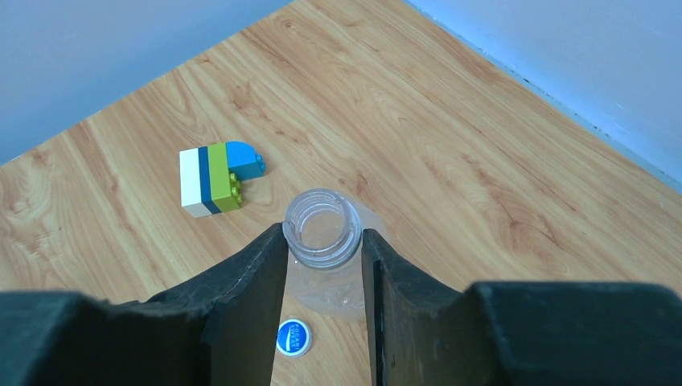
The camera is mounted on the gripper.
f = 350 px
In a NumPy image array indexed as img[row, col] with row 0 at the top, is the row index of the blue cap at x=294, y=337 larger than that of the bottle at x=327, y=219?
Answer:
Yes
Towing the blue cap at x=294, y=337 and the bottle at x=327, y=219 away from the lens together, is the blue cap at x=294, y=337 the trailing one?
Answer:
No
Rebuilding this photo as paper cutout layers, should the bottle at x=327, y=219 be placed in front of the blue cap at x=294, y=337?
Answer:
Yes
